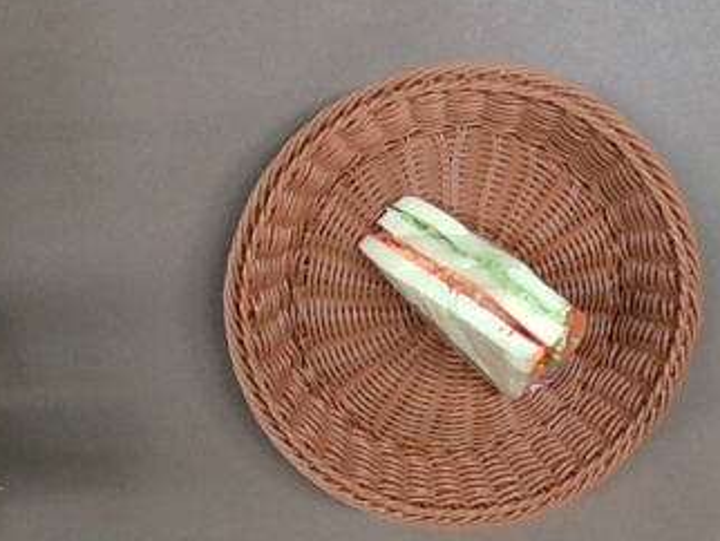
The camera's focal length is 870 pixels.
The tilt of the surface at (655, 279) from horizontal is 58°.
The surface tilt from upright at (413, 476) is 32°.
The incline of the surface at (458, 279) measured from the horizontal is 49°.
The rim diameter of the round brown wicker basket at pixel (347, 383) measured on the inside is 274 mm.
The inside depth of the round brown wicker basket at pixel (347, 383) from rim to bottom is 46 mm.
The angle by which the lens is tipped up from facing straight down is 11°.
